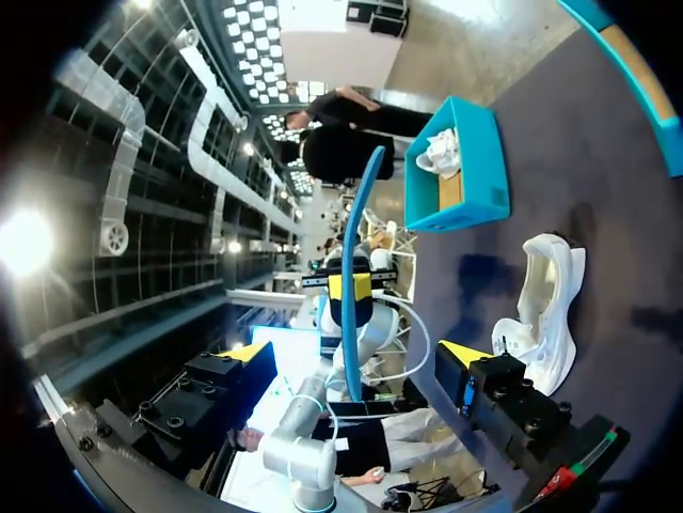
Prompt: Tell me if the spot at (x=443, y=404) is beyond 1.1 meters from the camera.
1) No 2) Yes
Response: 1) No

Prompt: Looking from the camera, how much further away is the spot at (x=280, y=203) than the spot at (x=480, y=363)?
1) 7.20 meters 2) 10.54 meters
Response: 1) 7.20 meters

Prompt: Is the spot at (x=419, y=96) more in the foreground than the spot at (x=247, y=94)?
1) No 2) Yes
Response: 2) Yes

Prompt: For the log: distance between the spot at (x=280, y=203) and the spot at (x=241, y=155)?
1) 8.79 meters 2) 2.20 meters 3) 5.54 meters 4) 3.49 meters
Response: 2) 2.20 meters

